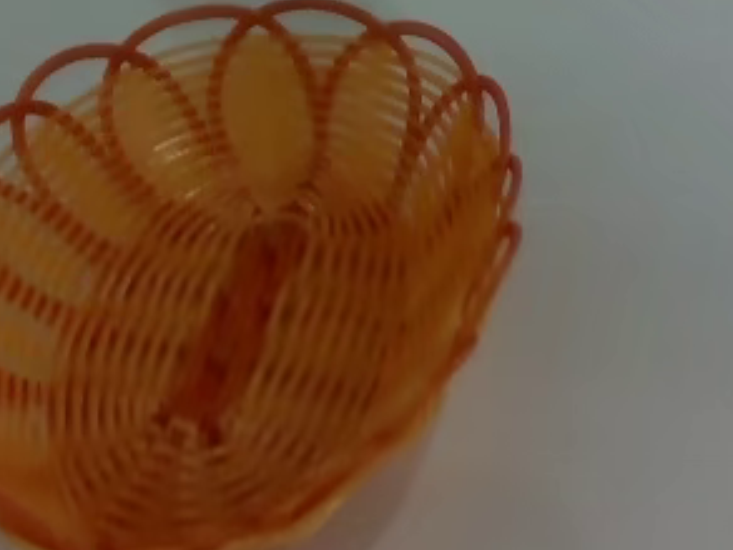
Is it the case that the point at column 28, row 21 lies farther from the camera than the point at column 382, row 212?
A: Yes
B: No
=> A
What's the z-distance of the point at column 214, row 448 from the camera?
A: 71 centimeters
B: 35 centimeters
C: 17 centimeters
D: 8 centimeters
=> B
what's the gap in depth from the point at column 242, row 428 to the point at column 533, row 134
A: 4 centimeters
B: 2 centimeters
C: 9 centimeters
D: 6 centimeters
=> C
